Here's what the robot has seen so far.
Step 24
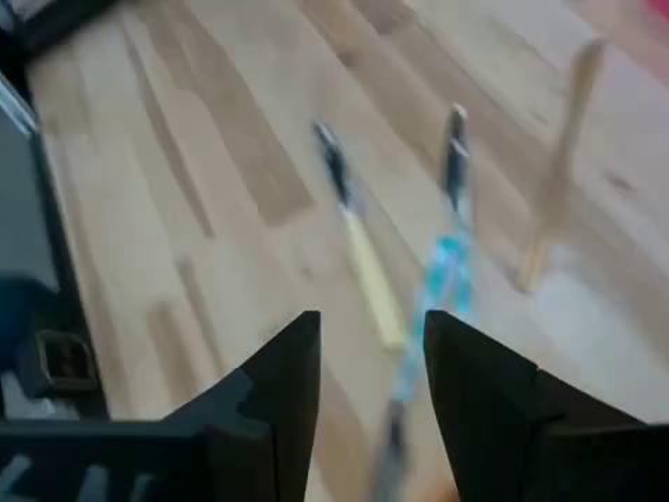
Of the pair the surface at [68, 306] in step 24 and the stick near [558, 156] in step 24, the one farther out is the surface at [68, 306] in step 24.
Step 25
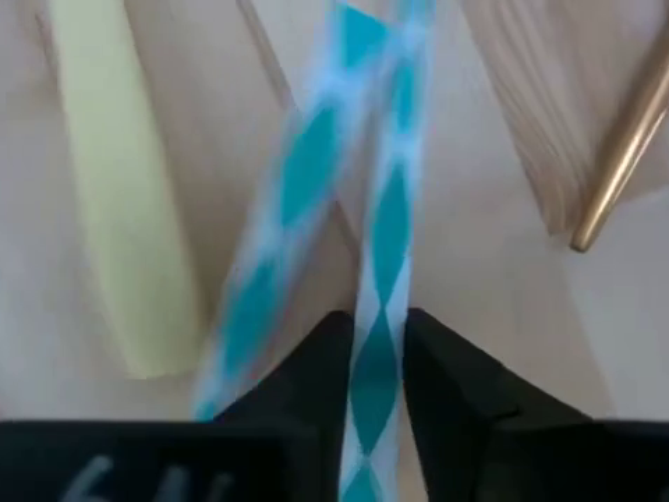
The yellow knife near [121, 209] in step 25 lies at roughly 3 in from the camera.
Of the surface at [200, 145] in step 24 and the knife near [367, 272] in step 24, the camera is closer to the knife near [367, 272] in step 24.
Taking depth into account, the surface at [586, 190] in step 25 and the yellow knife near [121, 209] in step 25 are 3 in apart.
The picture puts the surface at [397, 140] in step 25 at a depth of 3 in.
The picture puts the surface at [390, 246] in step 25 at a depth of 3 in.
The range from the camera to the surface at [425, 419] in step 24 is 12 in.
